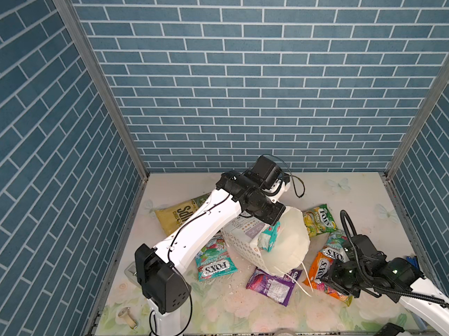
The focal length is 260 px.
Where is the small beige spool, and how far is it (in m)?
(125, 313), 0.812 m
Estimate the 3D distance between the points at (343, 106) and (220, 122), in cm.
49.0
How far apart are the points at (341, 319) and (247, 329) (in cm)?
30.2
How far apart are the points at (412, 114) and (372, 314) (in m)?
0.782
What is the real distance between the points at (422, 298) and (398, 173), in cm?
87.5
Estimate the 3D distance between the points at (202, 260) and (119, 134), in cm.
63.1
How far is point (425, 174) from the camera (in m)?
1.017
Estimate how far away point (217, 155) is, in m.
1.195
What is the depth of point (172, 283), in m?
0.449
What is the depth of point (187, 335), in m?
0.810
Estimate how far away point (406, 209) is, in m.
1.160
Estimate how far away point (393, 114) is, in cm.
103.1
